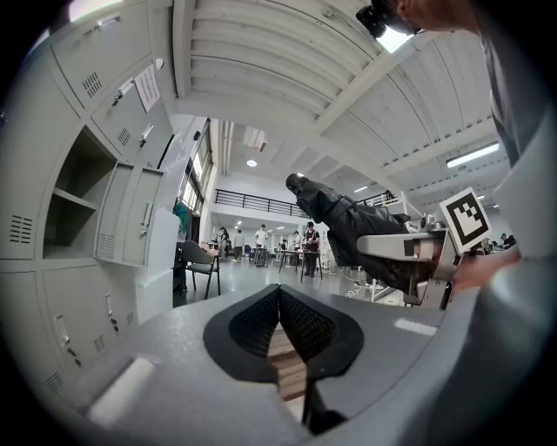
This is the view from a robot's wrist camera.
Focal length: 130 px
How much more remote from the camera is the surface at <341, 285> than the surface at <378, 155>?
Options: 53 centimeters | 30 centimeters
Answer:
53 centimeters
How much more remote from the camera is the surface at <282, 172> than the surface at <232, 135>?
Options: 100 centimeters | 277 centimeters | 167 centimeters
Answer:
167 centimeters
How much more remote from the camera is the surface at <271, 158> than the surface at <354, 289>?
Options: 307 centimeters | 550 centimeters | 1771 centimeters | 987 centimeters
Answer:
307 centimeters
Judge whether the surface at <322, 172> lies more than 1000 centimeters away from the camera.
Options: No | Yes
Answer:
No
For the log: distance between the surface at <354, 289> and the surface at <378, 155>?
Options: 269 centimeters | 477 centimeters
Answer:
269 centimeters
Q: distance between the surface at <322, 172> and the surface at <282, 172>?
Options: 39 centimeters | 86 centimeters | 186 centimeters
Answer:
186 centimeters
